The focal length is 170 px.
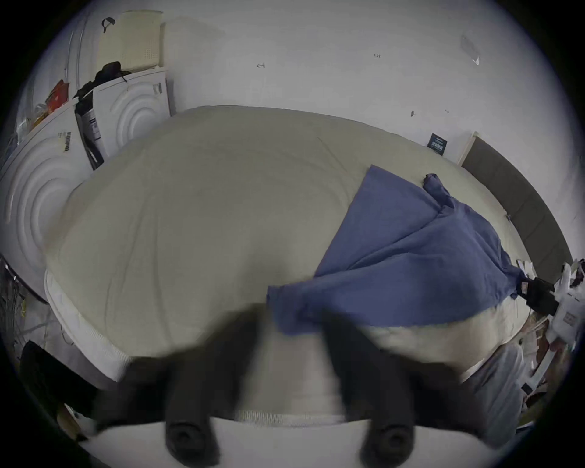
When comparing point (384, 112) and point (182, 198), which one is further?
point (384, 112)

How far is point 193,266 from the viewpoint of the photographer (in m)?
0.185

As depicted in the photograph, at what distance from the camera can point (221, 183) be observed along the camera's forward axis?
0.284 m

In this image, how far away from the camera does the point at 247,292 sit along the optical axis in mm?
177

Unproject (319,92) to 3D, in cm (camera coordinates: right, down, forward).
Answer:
(15.2, -82.4, 76.9)

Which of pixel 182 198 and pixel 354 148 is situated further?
pixel 354 148

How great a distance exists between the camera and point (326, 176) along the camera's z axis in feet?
1.089

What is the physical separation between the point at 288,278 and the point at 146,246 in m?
0.207

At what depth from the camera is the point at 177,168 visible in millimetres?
310

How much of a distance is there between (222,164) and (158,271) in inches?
9.69

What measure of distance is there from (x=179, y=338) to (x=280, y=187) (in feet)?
0.877

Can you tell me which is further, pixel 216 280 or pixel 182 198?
pixel 182 198

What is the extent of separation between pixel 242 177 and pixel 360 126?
0.788 meters

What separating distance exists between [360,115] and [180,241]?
1.128 metres

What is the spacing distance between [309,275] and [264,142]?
0.373 meters

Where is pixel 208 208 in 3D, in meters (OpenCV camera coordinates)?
(-0.130, -0.040, 0.244)

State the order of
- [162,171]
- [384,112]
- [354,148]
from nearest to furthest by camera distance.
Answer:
[162,171] < [354,148] < [384,112]

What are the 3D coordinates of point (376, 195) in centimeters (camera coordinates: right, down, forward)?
(16.2, -7.7, 30.7)

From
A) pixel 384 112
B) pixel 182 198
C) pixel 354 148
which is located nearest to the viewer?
pixel 182 198

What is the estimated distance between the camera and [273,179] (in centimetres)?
30.4

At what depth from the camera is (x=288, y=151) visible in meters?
0.389

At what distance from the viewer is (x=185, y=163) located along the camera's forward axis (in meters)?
0.323

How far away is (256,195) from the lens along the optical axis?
27.3 centimetres
